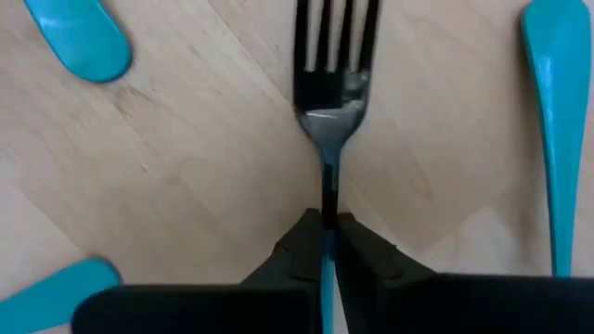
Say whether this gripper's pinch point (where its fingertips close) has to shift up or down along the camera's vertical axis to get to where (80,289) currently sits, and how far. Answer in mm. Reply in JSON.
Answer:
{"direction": "down", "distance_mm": 22}

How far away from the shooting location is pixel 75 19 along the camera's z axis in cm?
8.2

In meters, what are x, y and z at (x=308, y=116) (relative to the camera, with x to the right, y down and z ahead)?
(0.003, -0.016, 0.089)

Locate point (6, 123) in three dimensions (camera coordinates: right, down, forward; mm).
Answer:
(-87, -14, 89)

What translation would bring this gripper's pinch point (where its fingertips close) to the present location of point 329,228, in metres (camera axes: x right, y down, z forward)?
(-0.001, 0.000, -0.012)

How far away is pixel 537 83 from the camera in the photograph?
86mm

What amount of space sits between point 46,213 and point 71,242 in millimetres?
12

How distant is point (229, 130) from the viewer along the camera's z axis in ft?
0.30

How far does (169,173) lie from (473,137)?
0.10 meters

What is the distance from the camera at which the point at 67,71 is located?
8.6 centimetres

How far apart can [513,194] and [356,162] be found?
53mm

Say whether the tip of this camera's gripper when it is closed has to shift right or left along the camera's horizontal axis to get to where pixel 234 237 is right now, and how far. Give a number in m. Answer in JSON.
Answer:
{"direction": "left", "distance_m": 0.032}

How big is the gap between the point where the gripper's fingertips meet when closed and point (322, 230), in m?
0.02

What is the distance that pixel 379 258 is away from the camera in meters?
0.07

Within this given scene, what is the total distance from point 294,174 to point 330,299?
0.149ft

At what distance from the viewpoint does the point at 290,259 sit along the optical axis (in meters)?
0.07

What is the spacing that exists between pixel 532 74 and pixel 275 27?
0.251 ft

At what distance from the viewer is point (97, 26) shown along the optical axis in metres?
0.08

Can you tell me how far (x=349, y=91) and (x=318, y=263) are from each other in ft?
0.16

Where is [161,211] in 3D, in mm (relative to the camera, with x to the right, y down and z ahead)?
(-44, 13, 96)

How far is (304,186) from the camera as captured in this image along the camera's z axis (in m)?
0.10

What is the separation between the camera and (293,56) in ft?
0.28
